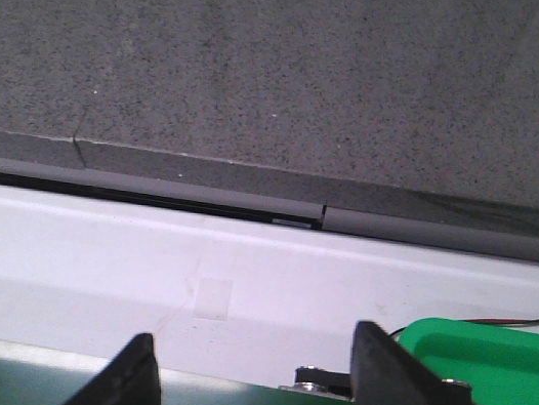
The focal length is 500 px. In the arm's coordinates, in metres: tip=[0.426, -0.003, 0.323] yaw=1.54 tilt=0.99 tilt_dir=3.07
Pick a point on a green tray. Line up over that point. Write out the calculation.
Green tray: pixel (523, 375)
Spot straight below the gripper: below the image
Error right in the image ~ 0.232 m
Error up in the image ~ 0.101 m
Image right, in the arm's axes = (cos(yaw), sin(yaw)) = (cos(1.54), sin(1.54)) = (0.031, 1.000)
Image up, in the arm's axes = (-sin(yaw), cos(yaw)) = (-1.000, 0.031)
Move = error right * image right + error up * image up = 0.232 * (0.031, 1.000) + 0.101 * (-1.000, 0.031) = (-0.094, 0.235) m
New position = tip + move = (0.426, -0.003) + (-0.094, 0.235) = (0.332, 0.232) m
Length of the move = sqrt((-0.094)**2 + 0.235**2) = 0.253 m
Already lined up (within 0.02 m)? 0.253 >= 0.02, so no
